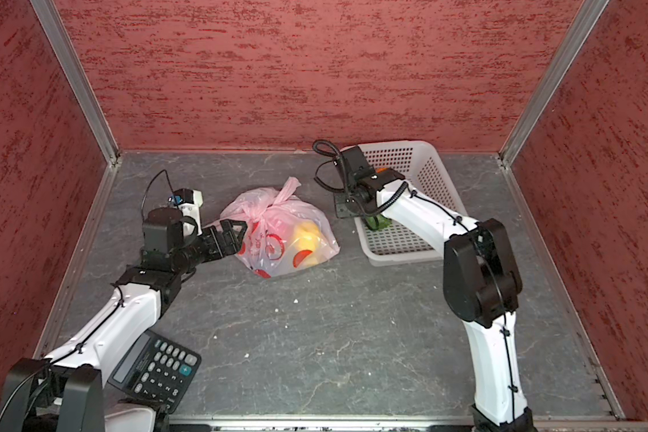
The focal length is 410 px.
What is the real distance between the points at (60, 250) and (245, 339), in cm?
51.3
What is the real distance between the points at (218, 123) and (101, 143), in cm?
35.2
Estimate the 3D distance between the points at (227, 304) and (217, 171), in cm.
41.7
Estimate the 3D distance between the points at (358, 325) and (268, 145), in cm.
60.3
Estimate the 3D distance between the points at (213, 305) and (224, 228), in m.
0.248
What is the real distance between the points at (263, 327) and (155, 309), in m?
0.348
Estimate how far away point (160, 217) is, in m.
0.680
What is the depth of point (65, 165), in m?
1.030
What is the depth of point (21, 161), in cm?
86.0
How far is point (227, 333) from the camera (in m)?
0.893
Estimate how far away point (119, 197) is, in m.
1.126
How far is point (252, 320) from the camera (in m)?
0.913
